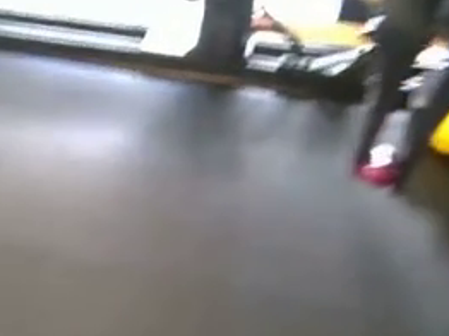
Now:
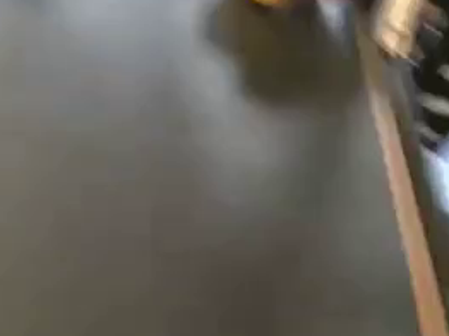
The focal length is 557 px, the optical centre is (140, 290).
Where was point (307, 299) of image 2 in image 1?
out of view
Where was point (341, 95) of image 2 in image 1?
out of view
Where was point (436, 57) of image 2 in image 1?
out of view
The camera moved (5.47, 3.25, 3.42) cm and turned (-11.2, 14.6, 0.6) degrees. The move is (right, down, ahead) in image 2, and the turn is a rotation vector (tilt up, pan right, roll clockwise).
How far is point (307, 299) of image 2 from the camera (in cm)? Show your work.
Match in image 1: out of view, so can't triangulate
Estimated depth ~ 36.3 cm
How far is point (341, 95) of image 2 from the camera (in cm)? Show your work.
Match in image 1: out of view, so can't triangulate
Estimated depth ~ 48.0 cm
